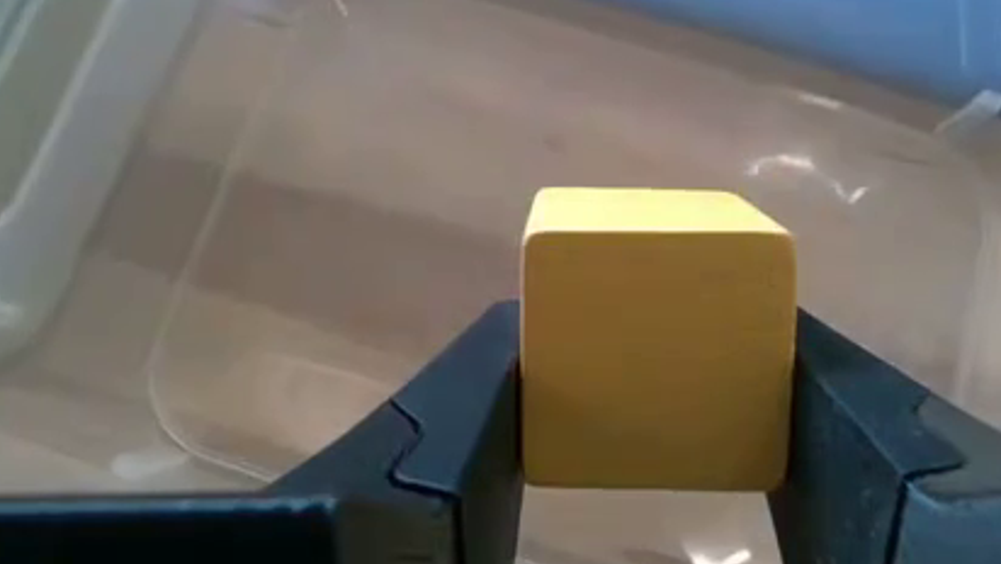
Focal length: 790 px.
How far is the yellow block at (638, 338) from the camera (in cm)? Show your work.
Real span ≈ 2.9 cm
Edge pixels: (524, 336), (793, 342)
Span in pixels = sqrt((793 - 524)^2 + (342 - 336)^2) = 269 px
Distance from the camera = focal length * real span / span in pixels = 790 * 2.9 / 269 = 8.5 cm
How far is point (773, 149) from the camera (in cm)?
18.8
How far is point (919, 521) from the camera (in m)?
0.060
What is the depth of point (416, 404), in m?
0.074
